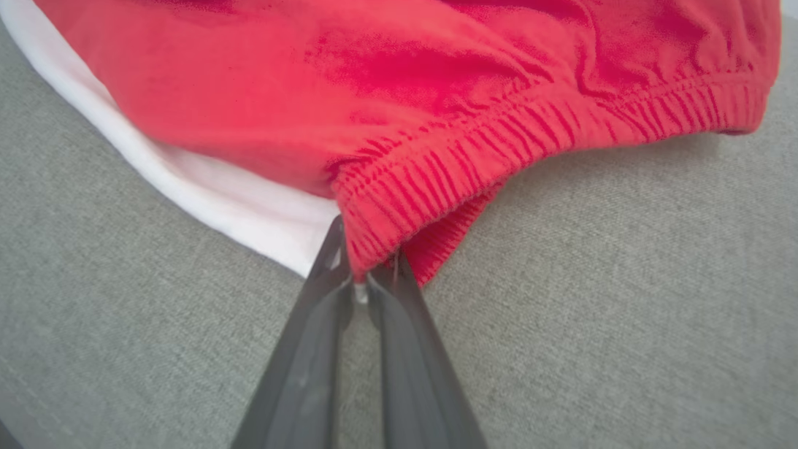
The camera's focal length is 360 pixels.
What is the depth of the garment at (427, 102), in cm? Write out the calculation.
Physical span ≈ 22.9 cm
Edges: (116, 102), (765, 102)
Span in the image = 765 - 116 = 649 px
Depth = focal length × physical span / span in the image = 360 × 22.9 / 649 = 12.7 cm
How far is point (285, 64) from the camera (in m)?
0.132
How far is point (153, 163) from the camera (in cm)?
12.7
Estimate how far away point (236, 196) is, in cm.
12.4
